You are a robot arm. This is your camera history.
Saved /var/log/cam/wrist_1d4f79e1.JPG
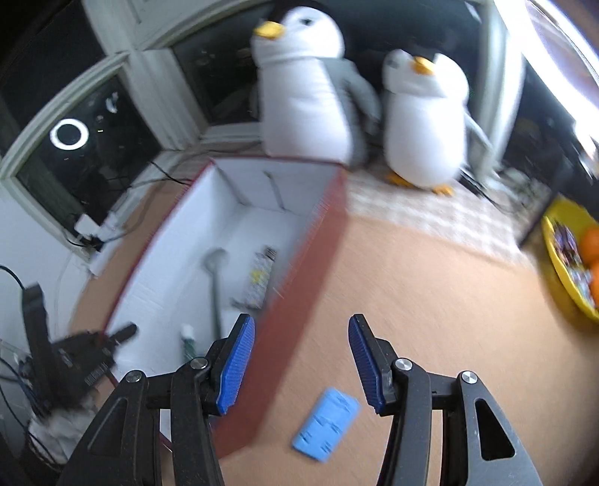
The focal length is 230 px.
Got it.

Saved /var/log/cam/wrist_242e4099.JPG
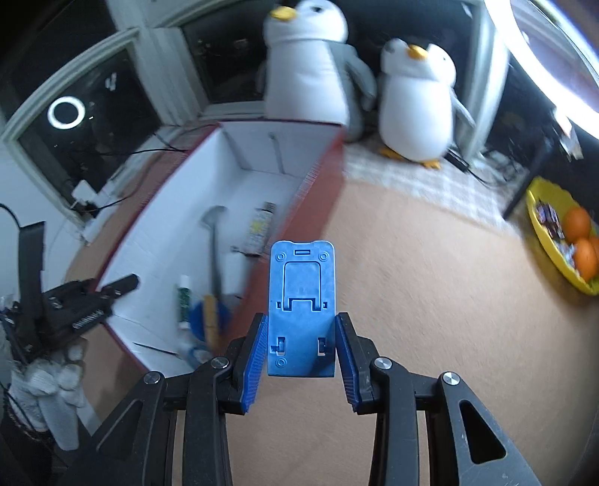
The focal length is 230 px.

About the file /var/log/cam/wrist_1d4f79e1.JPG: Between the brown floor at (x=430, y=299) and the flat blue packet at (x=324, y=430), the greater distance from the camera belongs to the brown floor.
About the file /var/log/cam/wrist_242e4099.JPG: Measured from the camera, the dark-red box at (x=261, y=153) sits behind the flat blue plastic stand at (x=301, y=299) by 199 mm.
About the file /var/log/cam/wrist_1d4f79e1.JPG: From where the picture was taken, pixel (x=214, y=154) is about 492 mm away.
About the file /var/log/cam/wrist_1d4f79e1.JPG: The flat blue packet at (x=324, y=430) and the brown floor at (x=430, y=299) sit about 180 mm from each other.
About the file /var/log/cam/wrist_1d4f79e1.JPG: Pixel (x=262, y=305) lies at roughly 268 mm from the camera.
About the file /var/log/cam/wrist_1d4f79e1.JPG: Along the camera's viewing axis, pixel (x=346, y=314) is 245 mm out.
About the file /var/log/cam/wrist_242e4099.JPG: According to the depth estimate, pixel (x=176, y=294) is 271 mm from the camera.
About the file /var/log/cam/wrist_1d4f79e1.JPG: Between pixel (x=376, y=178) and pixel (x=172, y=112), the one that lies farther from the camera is pixel (x=172, y=112).
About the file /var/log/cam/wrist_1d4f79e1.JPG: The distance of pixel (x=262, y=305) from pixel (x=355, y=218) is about 167 mm.
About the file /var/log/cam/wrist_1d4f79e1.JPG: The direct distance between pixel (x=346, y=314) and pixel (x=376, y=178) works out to 223 mm.
